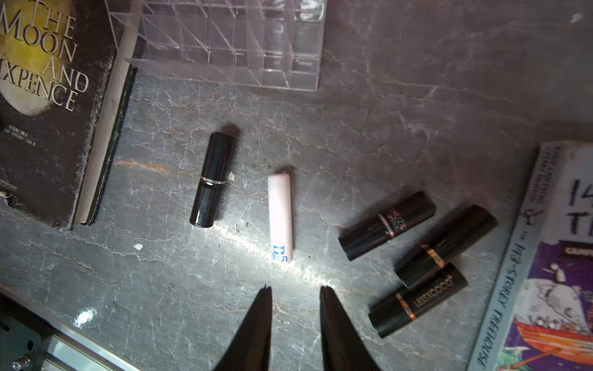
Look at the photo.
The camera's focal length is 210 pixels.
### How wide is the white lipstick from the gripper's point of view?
2 cm

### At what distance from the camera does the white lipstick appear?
17 cm

